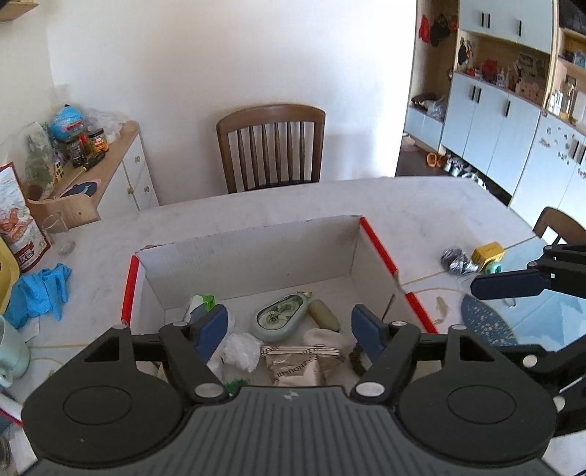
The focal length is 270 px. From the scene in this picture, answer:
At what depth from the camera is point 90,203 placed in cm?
49.4

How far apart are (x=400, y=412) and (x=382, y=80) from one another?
4.572 ft

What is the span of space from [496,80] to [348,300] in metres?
2.73

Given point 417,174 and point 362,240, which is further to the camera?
point 417,174

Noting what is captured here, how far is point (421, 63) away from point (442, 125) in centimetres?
84.2

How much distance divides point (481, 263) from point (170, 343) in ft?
1.55

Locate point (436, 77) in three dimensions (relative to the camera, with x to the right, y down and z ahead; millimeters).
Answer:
(1689, -1917, 2401)

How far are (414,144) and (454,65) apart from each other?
106.7 cm

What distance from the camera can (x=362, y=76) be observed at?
3.474 ft

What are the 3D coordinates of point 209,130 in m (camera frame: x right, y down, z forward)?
(-0.341, -0.477, 1.054)

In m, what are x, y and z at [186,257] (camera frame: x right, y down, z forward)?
(-0.120, 0.016, 0.305)

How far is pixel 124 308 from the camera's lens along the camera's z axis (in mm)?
225

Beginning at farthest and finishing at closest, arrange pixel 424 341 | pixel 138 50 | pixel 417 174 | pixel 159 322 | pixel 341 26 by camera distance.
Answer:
pixel 417 174 → pixel 341 26 → pixel 138 50 → pixel 159 322 → pixel 424 341

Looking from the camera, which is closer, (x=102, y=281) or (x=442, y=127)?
(x=102, y=281)

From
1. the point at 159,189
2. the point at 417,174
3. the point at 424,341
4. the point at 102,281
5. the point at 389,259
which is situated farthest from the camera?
the point at 417,174

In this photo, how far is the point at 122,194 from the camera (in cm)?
70.8

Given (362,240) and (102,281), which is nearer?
(362,240)

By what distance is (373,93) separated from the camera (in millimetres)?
1132

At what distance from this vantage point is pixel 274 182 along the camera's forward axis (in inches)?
48.26

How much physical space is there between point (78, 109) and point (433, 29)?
325.3 centimetres

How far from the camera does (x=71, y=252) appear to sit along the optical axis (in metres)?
0.43

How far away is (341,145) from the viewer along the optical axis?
1287 millimetres

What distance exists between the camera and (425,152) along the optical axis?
8.488 feet
